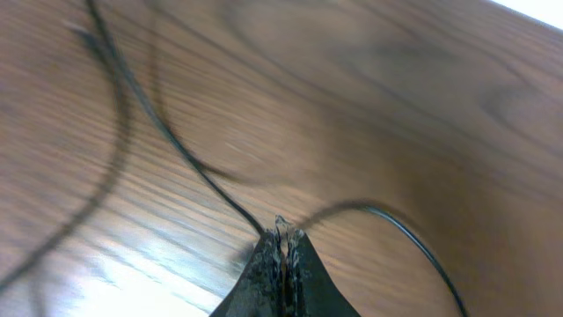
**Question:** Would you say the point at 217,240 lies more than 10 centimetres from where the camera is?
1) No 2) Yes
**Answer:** 2

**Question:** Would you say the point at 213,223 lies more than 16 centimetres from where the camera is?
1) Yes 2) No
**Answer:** 1

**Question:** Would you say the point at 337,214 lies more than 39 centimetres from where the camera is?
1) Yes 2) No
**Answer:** 2

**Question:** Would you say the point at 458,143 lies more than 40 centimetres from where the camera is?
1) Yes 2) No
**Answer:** 2

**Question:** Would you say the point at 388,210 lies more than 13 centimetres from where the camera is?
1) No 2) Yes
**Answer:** 2

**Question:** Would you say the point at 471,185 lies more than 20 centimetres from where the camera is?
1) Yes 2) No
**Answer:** 1

